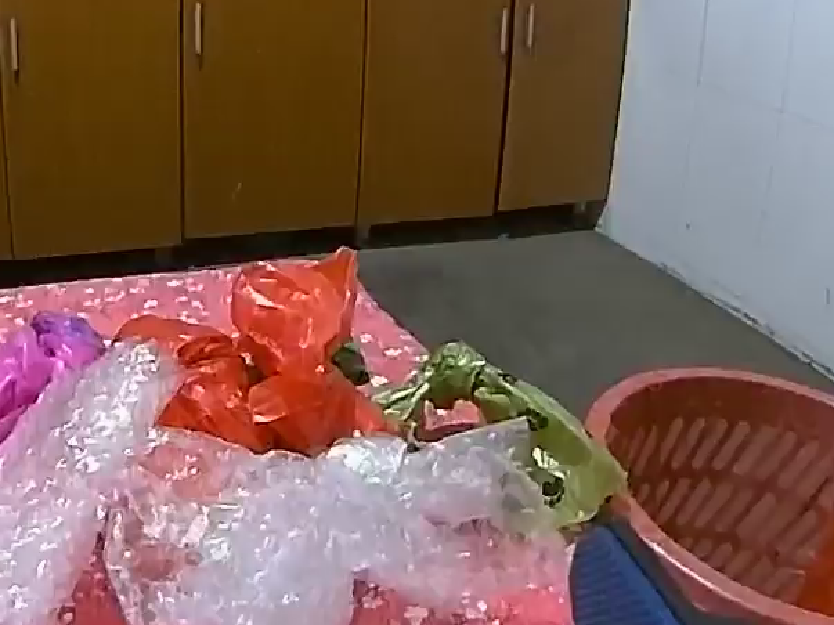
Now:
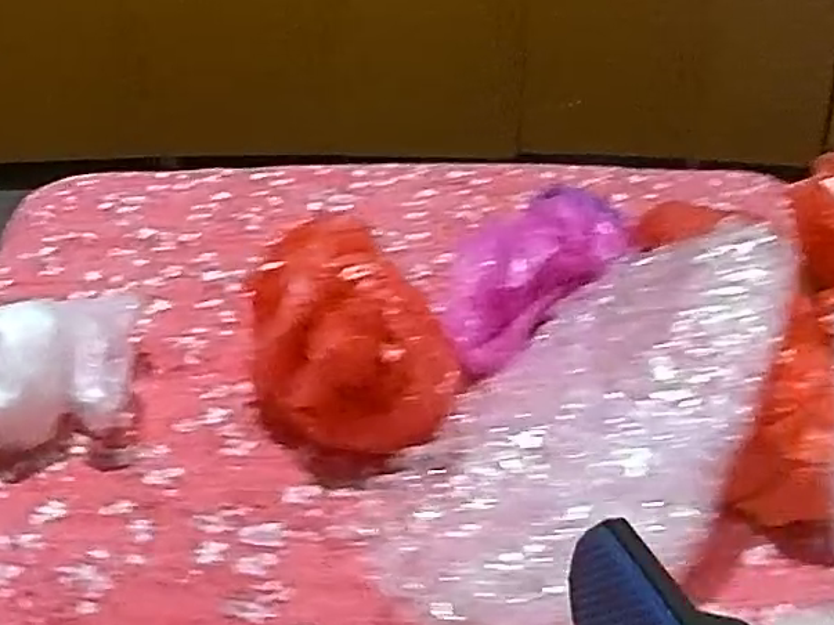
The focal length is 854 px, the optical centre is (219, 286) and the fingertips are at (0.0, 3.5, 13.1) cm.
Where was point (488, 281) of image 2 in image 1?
out of view
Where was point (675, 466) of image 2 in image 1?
[20, 557]
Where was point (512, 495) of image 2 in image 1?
out of view
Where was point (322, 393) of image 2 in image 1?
out of view
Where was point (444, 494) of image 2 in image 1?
out of view
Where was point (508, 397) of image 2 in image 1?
out of view
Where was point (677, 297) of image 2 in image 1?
[61, 416]
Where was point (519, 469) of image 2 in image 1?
out of view
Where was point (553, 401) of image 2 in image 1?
out of view
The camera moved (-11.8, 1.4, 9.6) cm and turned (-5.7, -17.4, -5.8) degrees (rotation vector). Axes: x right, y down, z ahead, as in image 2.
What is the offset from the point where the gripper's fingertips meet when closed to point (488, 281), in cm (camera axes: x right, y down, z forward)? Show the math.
In image 1: out of view, so can't triangulate
Depth by eye ≈ 34.2 cm
Right of the camera ≈ 11.2 cm
Down from the camera ≈ -0.2 cm
Offset = (right, down, depth) − fingertips = (11.2, -0.2, 34.2) − (0.0, 3.5, 13.1) = (11.2, -3.7, 21.1) cm
Between the fingers? no
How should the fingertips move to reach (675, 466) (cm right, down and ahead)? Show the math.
In image 1: (20, 557)
Lens distortion: too large to triangulate
Depth by eye ≈ 21.9 cm
Right of the camera ≈ 13.3 cm
Down from the camera ≈ 5.3 cm
Offset = (right, down, depth) − fingertips = (13.3, 5.3, 21.9) − (0.0, 3.5, 13.1) = (13.3, 1.8, 8.8) cm
Between the fingers? no
